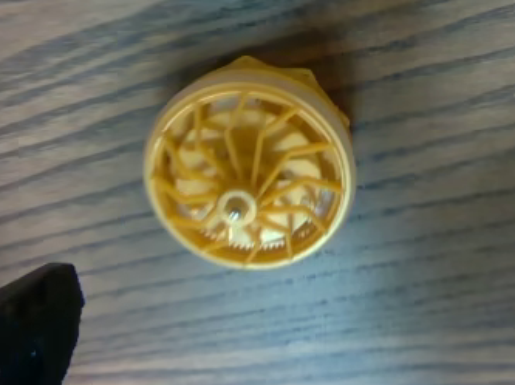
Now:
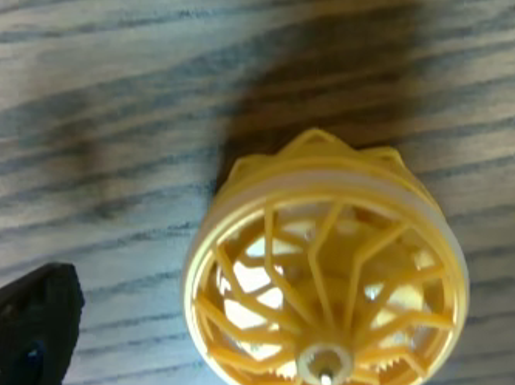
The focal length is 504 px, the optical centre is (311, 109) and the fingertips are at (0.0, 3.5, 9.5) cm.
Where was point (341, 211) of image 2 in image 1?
[247, 102]
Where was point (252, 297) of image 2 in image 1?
[193, 173]
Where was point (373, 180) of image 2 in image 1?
[274, 81]
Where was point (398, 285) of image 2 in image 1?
[293, 157]
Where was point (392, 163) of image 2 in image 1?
[306, 78]
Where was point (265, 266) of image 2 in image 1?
[197, 147]
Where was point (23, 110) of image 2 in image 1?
[31, 52]
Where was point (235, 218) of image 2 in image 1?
[174, 112]
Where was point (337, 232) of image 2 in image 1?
[245, 119]
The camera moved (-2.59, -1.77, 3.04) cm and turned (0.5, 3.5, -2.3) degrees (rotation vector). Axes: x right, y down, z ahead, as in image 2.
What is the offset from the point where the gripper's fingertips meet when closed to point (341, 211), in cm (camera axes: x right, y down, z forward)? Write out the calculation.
Same point in image 1: (247, 102)
Lens distortion: small
With the camera's turn undone = (247, 102) rotated by (-0.5, -3.5, 2.3) degrees = (216, 103)
Shift in x = 216 - 341 = -125 px
Pixels from centre = 216 - 311 = -95 px
Depth = (focal length * move right - pixels from centre * move ahead) / shift = (504 * (-2.59) - (-95) * 3.04) / (-125) = (-1305.36 - (-288.8)) / (-125) = -1016.56 / (-125) = 8.1 cm
Right of the camera = (x - centre x) * depth / focal length = (341 - 311) * 8.1 / 504 = 0.5 cm
Down from the camera = (y - centre y) * depth / focal length = (211 - 109) * 8.1 / 504 = 1.6 cm
Offset = (right, down, depth) - fingertips = (0.5, 1.6, 8.1) - (0.0, 3.5, 9.5) = (0.5, -1.9, -1.4) cm
Between the fingers? no
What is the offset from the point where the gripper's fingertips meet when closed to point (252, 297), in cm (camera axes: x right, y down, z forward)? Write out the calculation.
Same point in image 1: (193, 173)
Lens distortion: small
With the camera's turn undone = (193, 173) rotated by (-0.5, -3.5, 2.3) degrees = (157, 173)
Shift in y = 173 - 297 = -124 px
Pixels from centre = 173 - 109 = 64 px
Depth = (focal length * move down - pixels from centre * move ahead) / shift = (504 * (-1.77) - 64 * 3.04) / (-124) = (-892.08 - 194.56) / (-124) = -1086.64 / (-124) = 8.8 cm
Right of the camera = (x - centre x) * depth / focal length = (252 - 311) * 8.8 / 504 = -1.0 cm
Down from the camera = (y - centre y) * depth / focal length = (297 - 109) * 8.8 / 504 = 3.3 cm
Offset = (right, down, depth) - fingertips = (-1.0, 3.3, 8.8) - (0.0, 3.5, 9.5) = (-1.0, -0.2, -0.7) cm
Between the fingers? yes
